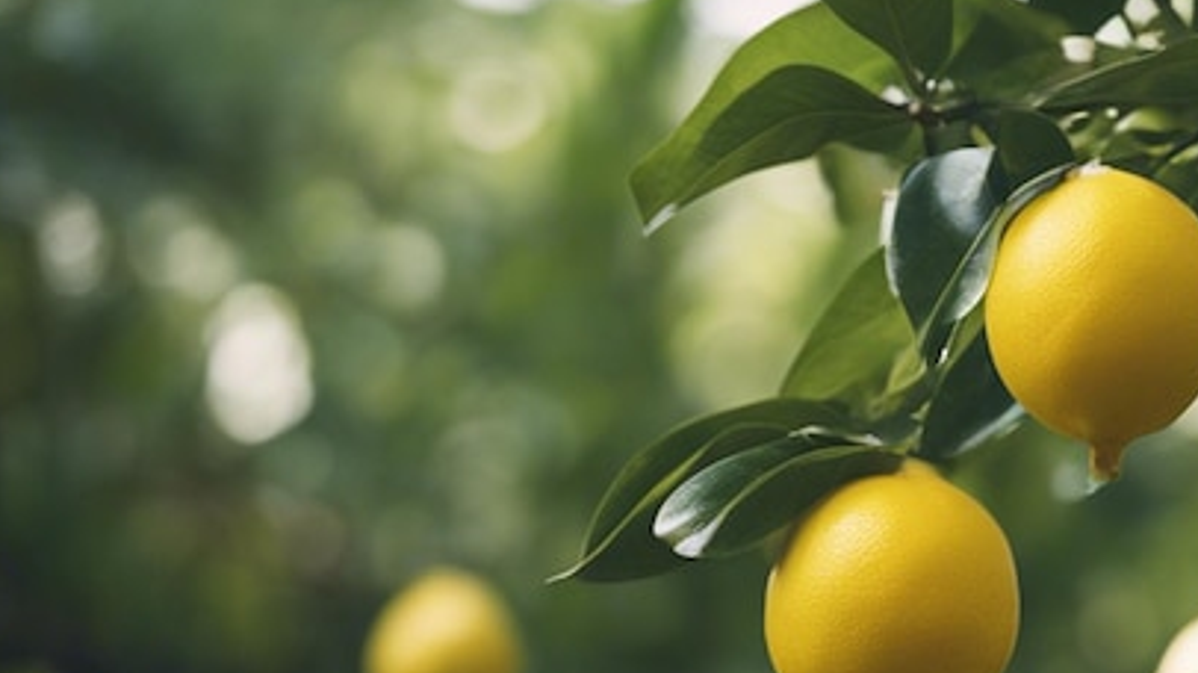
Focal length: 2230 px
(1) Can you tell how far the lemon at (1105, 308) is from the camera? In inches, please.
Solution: 22.5 inches.
